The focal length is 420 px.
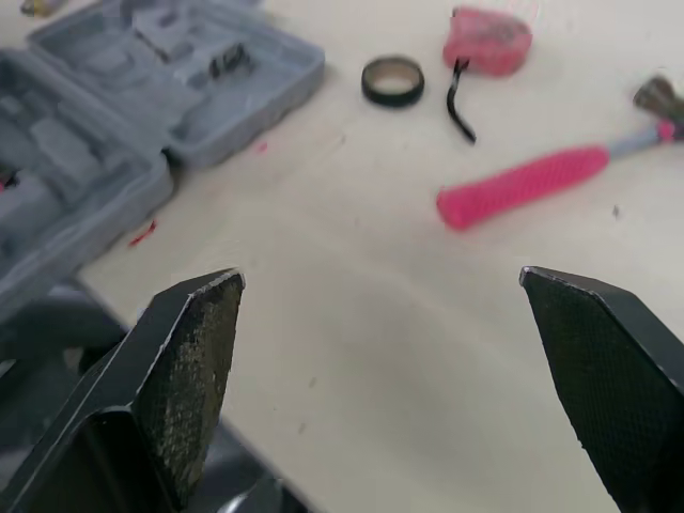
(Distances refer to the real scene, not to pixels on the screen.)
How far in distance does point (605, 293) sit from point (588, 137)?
208mm

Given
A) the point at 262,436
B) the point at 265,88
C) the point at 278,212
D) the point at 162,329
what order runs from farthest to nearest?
the point at 265,88, the point at 278,212, the point at 262,436, the point at 162,329

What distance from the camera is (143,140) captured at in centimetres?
24.8

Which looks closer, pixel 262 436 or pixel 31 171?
pixel 262 436

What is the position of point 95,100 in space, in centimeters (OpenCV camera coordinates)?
(-16.3, -10.2, 27.4)

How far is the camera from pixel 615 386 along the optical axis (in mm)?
67

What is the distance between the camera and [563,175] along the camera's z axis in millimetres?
221

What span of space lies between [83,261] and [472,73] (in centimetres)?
26.5

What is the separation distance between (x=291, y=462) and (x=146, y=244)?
13.5 cm

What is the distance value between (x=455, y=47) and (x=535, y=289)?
243 mm

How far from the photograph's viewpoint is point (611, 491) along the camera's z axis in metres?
0.068

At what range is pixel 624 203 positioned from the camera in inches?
8.44

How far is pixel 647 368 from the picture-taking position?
61mm

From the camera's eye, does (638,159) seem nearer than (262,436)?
No

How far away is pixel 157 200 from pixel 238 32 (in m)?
0.156

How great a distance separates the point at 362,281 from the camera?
0.201m

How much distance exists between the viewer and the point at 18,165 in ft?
0.822

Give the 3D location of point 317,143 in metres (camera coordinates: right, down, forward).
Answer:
(-0.016, -0.069, 0.256)

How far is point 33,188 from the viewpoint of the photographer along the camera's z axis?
0.763ft

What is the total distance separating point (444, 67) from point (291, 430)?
0.251m

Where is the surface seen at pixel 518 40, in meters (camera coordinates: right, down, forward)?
(0.120, -0.148, 0.284)

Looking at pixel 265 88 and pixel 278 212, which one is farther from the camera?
pixel 265 88

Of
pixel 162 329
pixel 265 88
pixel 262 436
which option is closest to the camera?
pixel 162 329
